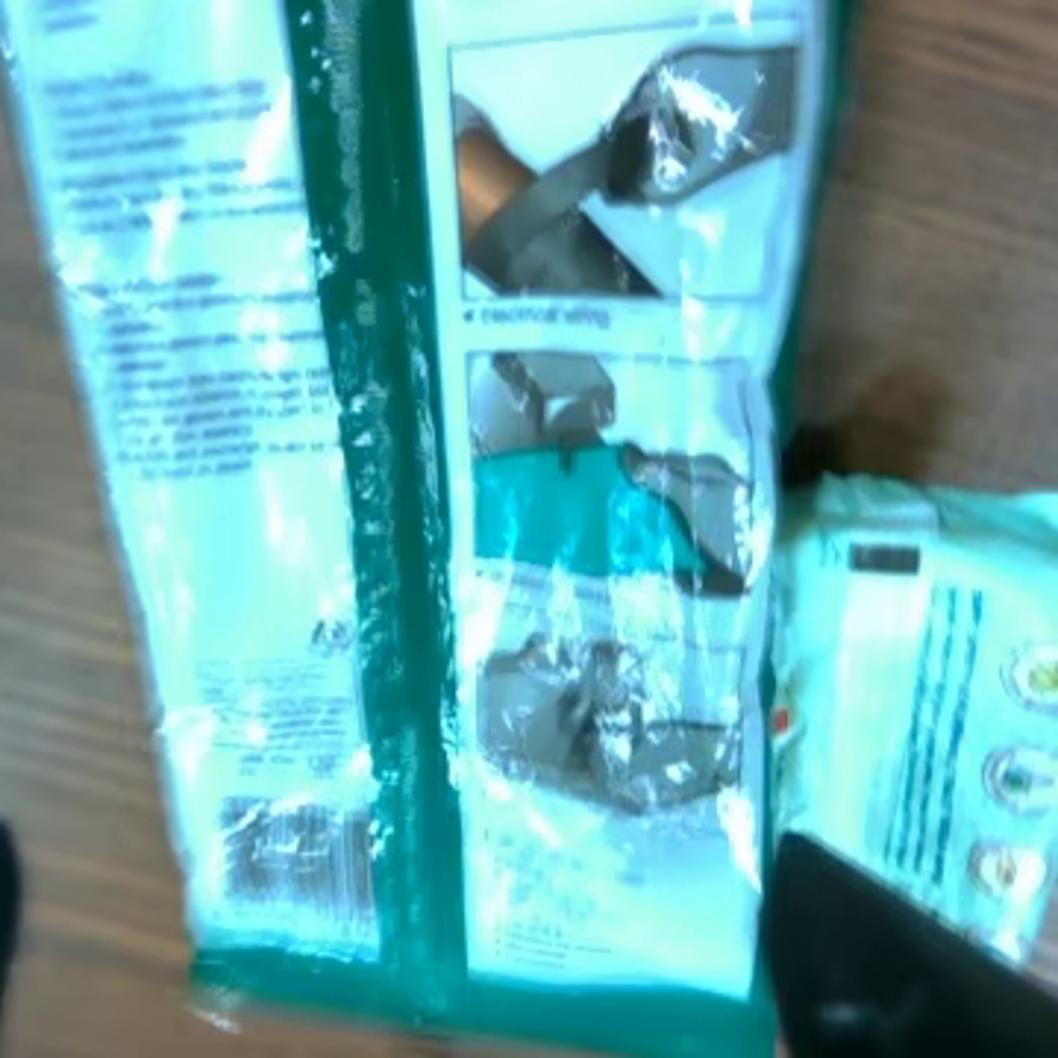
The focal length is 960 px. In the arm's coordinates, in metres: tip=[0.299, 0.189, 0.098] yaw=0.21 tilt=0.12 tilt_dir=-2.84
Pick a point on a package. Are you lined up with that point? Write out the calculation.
Package: at (959, 592)
Going straight down, the gripper lands at: (439, 572)
Offset right in the picture: about 0.084 m
Offset up in the picture: about -0.003 m
Picture right, in the arm's axes = (cos(yaw), sin(yaw)) = (cos(0.21), sin(0.21)) = (0.978, 0.208)
Picture up, in the arm's axes = (-sin(yaw), cos(yaw)) = (-0.208, 0.978)
Move = offset right * picture right + offset up * picture up = 0.084 * (0.978, 0.208) + (-0.003) * (-0.208, 0.978) = (0.083, 0.015) m
Goal = tip + move = (0.299, 0.189) + (0.083, 0.015) = (0.382, 0.204) m
Length of the move = sqrt(0.083^2 + 0.015^2) = 0.084 m
Lined up (within 0.02 m)? 0.084 >= 0.02, so no
